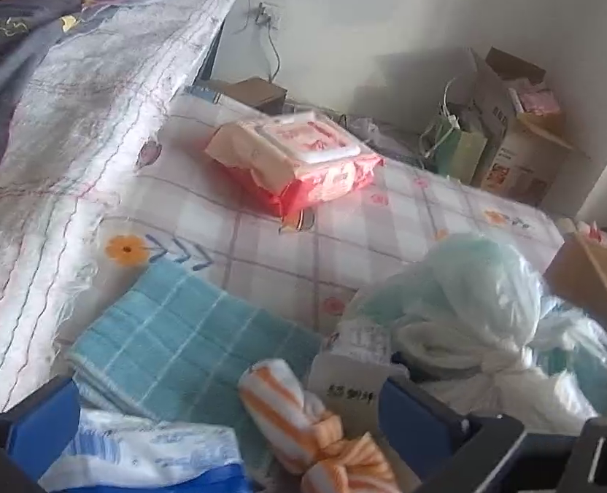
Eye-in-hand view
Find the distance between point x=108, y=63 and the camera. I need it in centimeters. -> Estimated at 61.2 centimeters.
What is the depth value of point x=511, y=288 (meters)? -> Looks like 0.368 meters.
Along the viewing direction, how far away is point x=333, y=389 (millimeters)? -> It's about 346 millimeters away.
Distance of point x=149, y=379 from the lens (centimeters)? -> Maybe 32.6 centimeters.
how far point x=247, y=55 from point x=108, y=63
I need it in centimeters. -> About 145.8 centimeters.
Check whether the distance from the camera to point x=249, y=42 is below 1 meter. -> no
